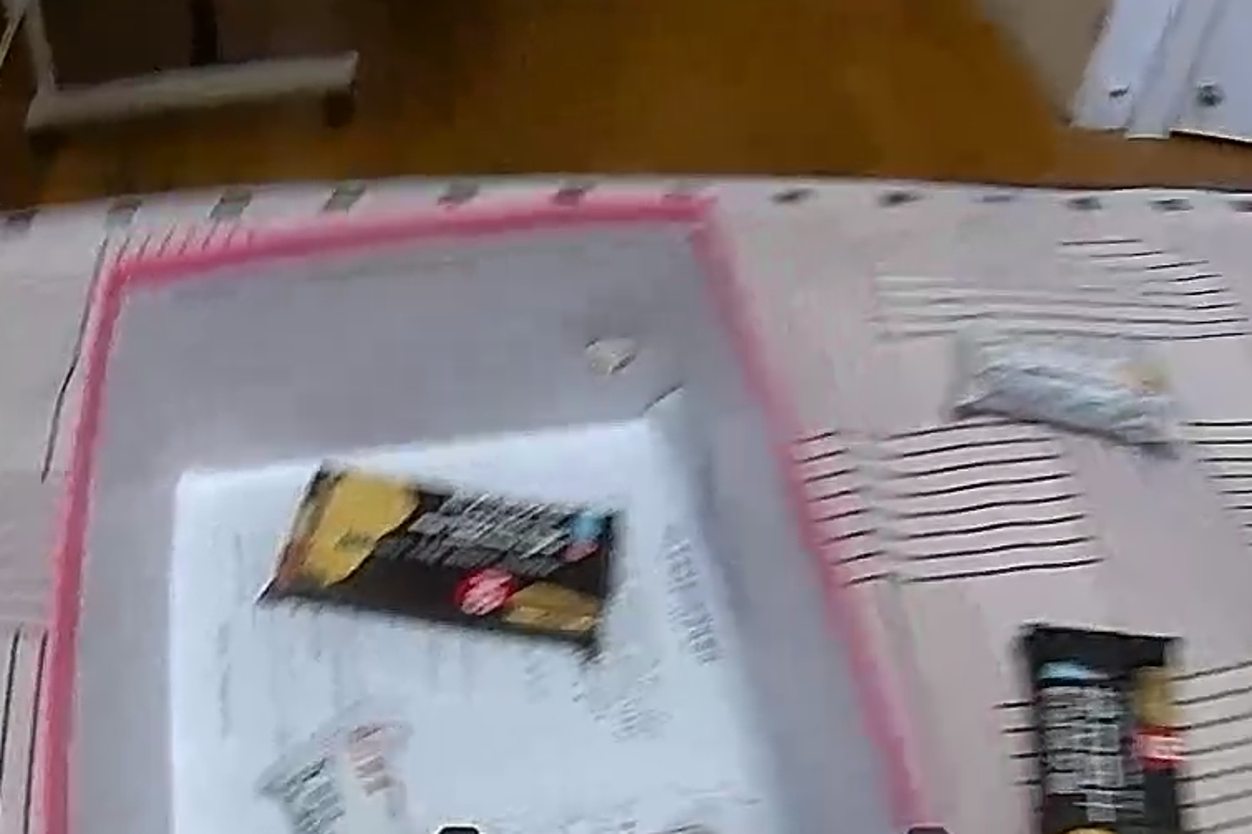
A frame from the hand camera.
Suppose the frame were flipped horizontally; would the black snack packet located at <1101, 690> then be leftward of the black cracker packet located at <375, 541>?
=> Yes.
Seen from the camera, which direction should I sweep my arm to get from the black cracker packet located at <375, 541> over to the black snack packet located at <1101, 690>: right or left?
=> Right.
